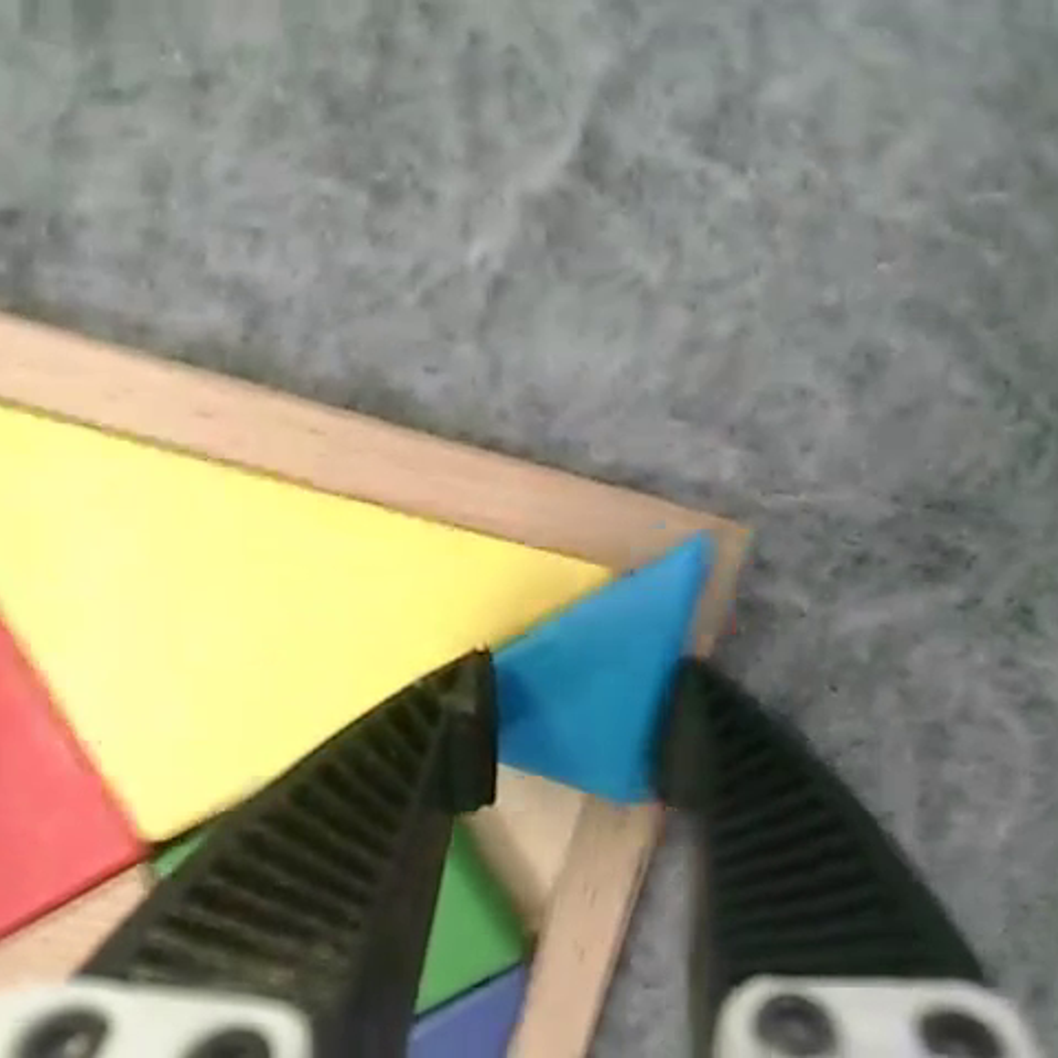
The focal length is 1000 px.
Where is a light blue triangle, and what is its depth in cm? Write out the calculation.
Position in the image: (605, 657)
Opposite edges: (524, 635), (678, 671)
Apparent size = √((678 − 524)² + (671 − 635)²) = 158 px
Real size ≈ 2.0 cm
Depth = focal length × real size ÷ apparent size = 1000 × 2.0 ÷ 158 = 12.7 cm
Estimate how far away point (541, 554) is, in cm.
12.6
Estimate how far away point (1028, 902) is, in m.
0.14
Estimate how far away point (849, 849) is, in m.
0.09
